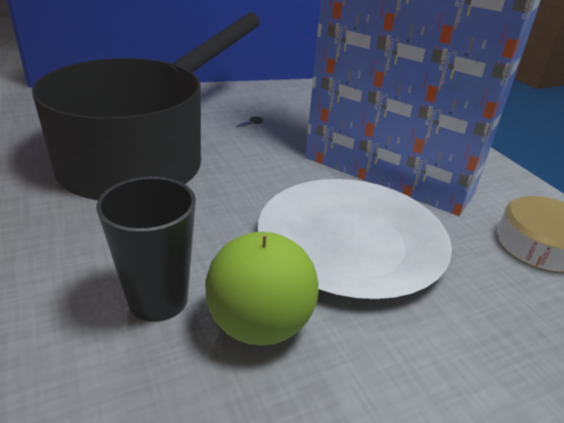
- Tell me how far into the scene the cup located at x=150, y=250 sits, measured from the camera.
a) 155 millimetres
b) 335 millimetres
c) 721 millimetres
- b
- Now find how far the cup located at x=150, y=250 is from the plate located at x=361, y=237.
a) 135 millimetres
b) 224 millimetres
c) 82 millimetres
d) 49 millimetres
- b
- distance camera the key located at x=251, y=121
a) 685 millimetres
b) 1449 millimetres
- a
